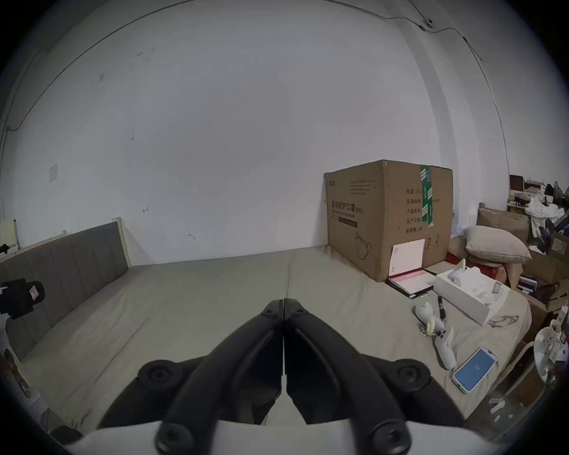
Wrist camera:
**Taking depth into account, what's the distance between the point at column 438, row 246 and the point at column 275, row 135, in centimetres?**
115.4 cm

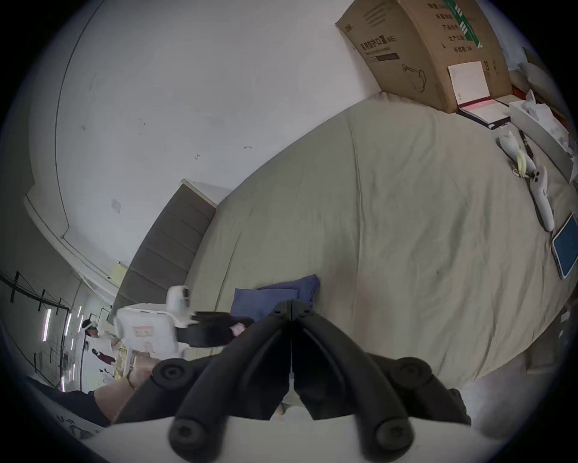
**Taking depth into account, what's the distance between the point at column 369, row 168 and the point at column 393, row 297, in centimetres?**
33.7 cm

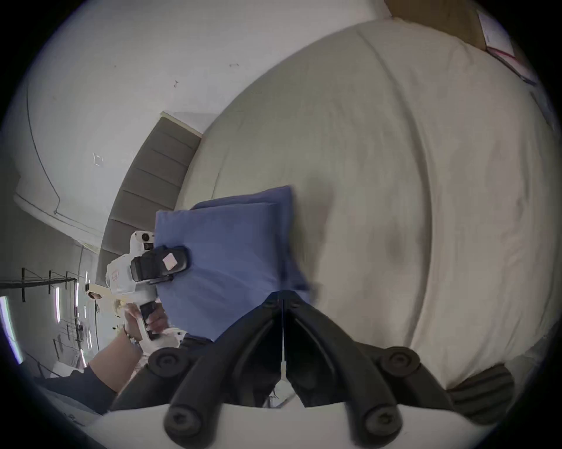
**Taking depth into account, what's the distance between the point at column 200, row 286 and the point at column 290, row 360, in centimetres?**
16.1 cm

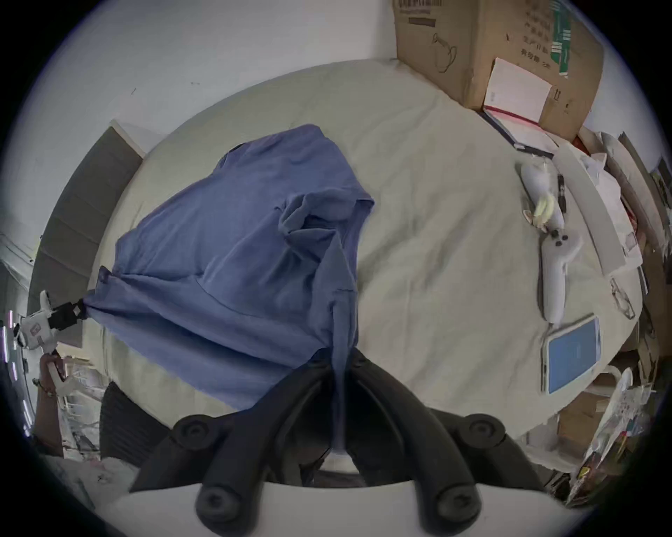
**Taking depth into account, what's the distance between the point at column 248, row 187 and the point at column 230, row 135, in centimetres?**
26.7 cm

